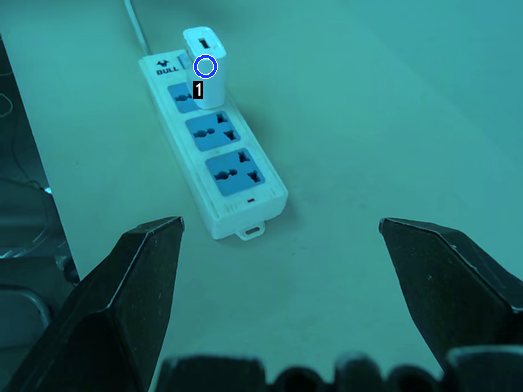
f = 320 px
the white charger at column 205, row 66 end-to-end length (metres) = 0.057
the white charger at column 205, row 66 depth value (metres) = 0.218
